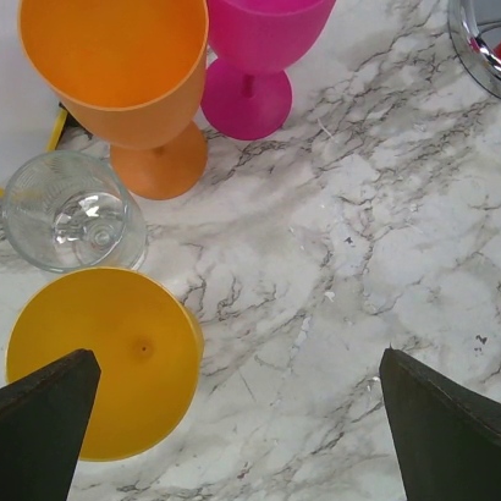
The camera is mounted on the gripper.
### If a vertical line is drawn on the image halfway between the pink goblet and the yellow cup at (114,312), is the pink goblet to its right or left?
Right.

### Suppose a robot labels objects in order along a horizontal pass, and the pink goblet gets a later label than the yellow cup. Did it start at the right or left?
Left.

